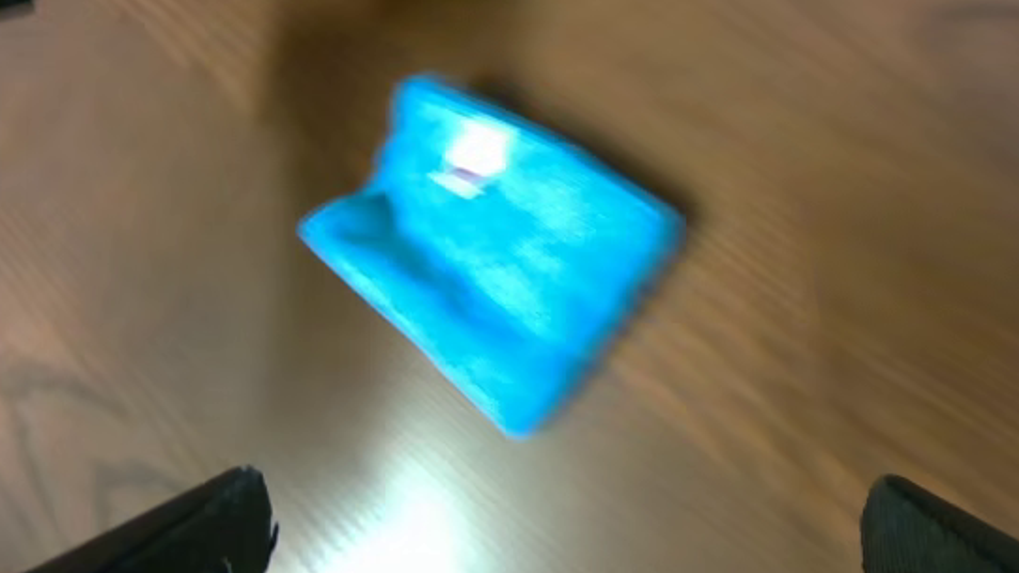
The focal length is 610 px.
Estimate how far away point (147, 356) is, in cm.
35.3
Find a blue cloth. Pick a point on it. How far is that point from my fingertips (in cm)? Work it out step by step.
Where the fingertips would meet: at (559, 521), depth ≈ 9.5 cm
Blue cloth: at (501, 245), depth ≈ 29.1 cm
Forward = object depth - fingertip depth = 29.1 - 9.5 = 19.6 cm
Right of the fingertips ≈ -2.8 cm
Down from the fingertips ≈ -6.0 cm
Distance = √(forward² + right² + down²) = √(19.6² + (-2.8)² + (-6.0)²) = 20.7 cm
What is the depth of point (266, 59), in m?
0.379
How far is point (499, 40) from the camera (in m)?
0.354
